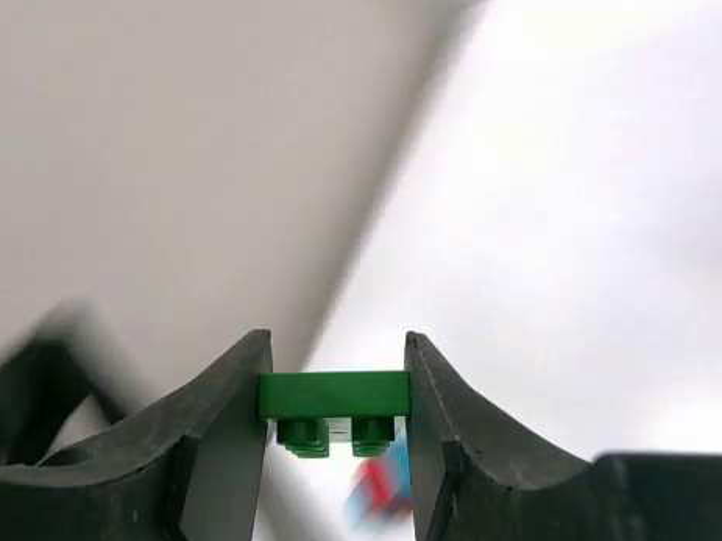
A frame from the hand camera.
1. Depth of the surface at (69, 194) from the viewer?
754 mm
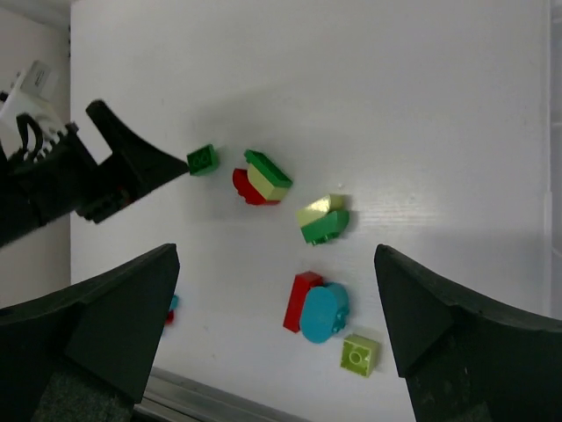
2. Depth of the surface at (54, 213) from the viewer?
307 mm
